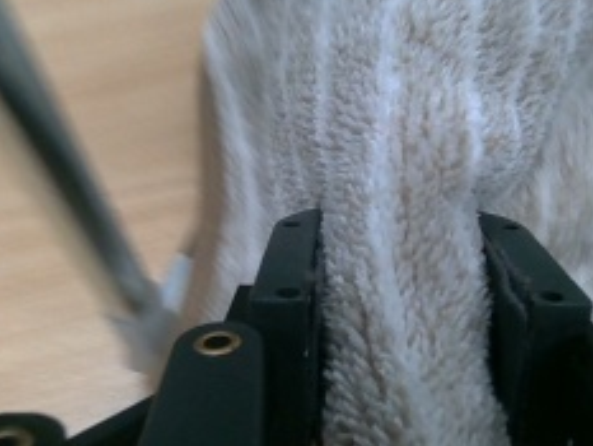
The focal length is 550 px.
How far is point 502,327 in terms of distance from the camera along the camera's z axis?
79mm

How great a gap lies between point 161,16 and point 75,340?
136 millimetres

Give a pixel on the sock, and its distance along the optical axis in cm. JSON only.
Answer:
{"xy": [439, 85], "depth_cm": 9.9}

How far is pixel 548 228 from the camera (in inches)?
4.22

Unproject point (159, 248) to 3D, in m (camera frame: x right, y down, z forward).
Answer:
(-0.036, 0.007, 0.149)

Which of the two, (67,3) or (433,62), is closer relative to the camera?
(433,62)

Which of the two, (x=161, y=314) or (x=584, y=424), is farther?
(x=161, y=314)

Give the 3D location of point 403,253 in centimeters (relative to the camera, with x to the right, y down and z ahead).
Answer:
(1.7, 0.5, 8.6)

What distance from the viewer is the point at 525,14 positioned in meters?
0.109

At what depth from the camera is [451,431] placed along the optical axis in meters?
0.072

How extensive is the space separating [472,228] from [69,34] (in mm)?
186

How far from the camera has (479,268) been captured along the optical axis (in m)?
0.086

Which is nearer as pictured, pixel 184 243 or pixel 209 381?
pixel 209 381

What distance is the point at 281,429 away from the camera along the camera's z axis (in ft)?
0.249

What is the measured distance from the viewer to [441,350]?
78mm

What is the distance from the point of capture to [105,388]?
12.6 centimetres

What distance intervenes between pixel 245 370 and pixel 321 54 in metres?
0.068

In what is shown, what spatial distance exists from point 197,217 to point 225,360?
0.297 feet
